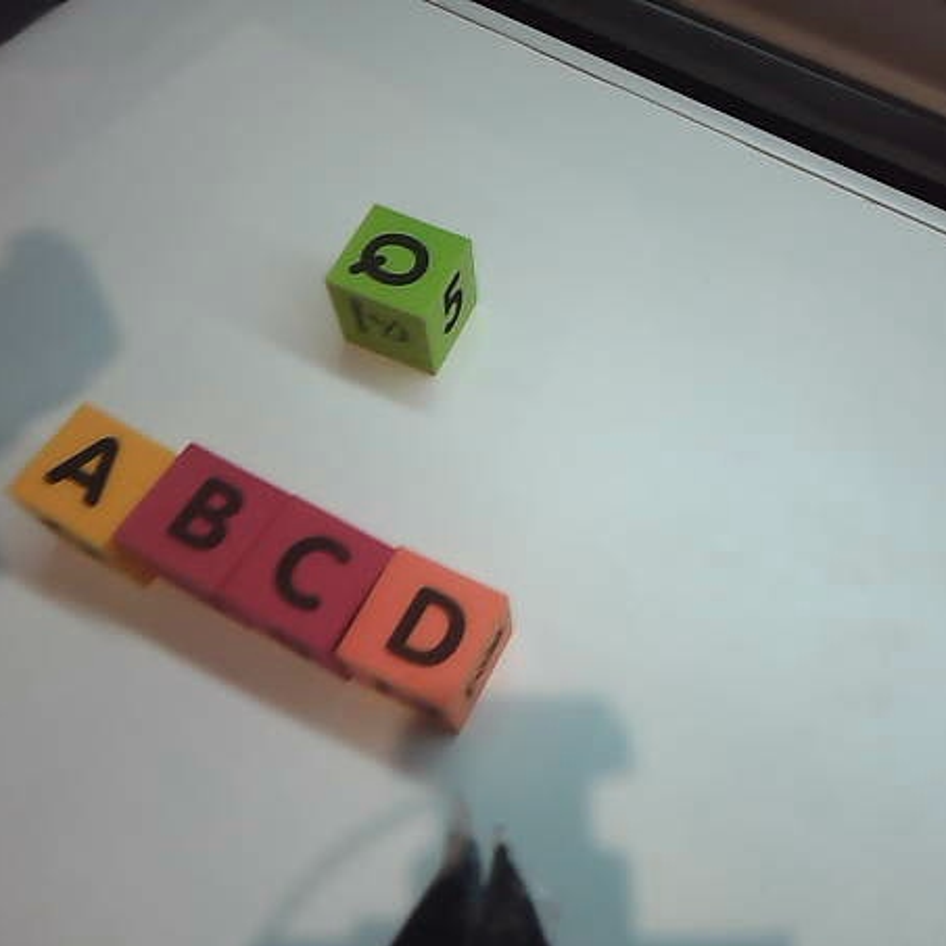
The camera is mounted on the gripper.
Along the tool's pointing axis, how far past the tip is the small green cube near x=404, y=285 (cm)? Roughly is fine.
The small green cube near x=404, y=285: 36 centimeters.
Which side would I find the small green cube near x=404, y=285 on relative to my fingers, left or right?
The answer is left.
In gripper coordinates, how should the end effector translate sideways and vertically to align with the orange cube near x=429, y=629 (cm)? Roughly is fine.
In gripper coordinates, pointing the fingers straight at the orange cube near x=429, y=629 calls for a shift of 5 centimeters to the left and 16 centimeters down.
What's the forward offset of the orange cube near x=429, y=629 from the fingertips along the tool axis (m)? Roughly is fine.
Around 0.23 meters forward.
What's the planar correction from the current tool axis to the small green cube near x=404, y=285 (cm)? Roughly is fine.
Move 8 centimeters to the left and 6 centimeters down.
